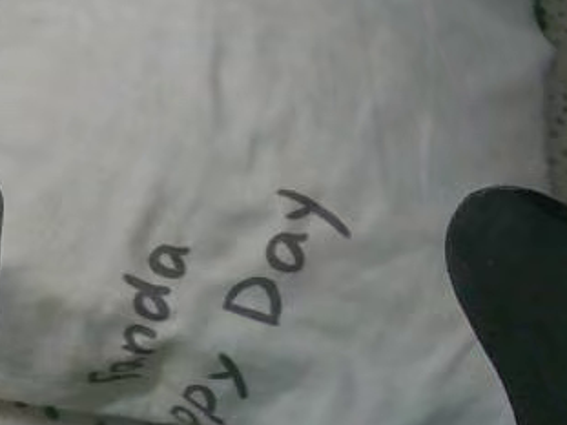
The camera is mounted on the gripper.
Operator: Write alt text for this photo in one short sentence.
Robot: A close-up of wrinkled, pale material with partly cut-off lettering that includes the word "Day".
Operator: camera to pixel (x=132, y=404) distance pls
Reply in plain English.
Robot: 346 millimetres from the camera.
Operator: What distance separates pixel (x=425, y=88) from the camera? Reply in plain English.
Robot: Roughly 378 millimetres.
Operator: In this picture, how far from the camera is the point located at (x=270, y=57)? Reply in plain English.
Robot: Roughly 349 millimetres.
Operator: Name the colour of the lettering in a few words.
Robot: Dark grey or black
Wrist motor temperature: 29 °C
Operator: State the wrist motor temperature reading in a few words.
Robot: 29 °C
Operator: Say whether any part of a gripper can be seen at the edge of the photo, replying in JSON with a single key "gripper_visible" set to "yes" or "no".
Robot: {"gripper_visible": "yes"}
